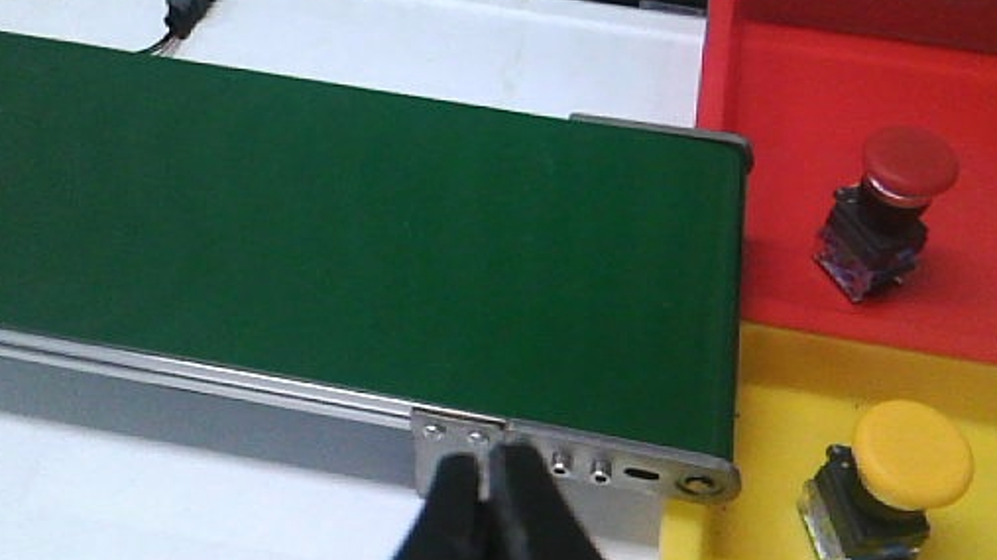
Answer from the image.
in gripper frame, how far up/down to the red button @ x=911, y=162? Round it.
3 centimeters down
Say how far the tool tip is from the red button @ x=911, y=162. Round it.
About 33 centimeters
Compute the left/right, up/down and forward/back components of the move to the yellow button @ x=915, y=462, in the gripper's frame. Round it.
14 centimeters right / 10 centimeters down / 18 centimeters forward
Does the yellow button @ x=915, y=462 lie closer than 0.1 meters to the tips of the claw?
No
